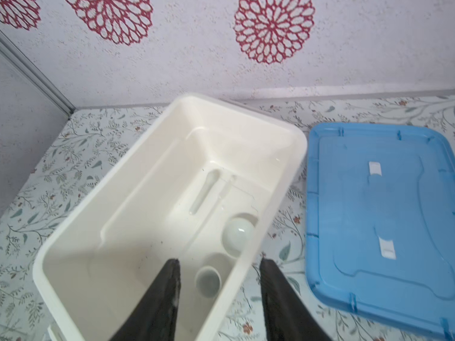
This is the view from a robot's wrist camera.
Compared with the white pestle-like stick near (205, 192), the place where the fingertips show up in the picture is lower.
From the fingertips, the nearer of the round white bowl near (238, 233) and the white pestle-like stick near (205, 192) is the round white bowl.
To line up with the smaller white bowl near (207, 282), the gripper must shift left.
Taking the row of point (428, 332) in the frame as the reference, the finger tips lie above it.
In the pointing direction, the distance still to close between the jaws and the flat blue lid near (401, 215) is 198 millimetres.
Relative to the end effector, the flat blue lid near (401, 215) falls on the right.
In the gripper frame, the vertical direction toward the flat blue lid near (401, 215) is down.
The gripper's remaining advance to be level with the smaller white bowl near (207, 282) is 142 millimetres.
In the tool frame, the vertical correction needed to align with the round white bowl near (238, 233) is 200 millimetres down.
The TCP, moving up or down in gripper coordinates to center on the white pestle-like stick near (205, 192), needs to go 182 millimetres down.
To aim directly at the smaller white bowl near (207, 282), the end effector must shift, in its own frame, down.
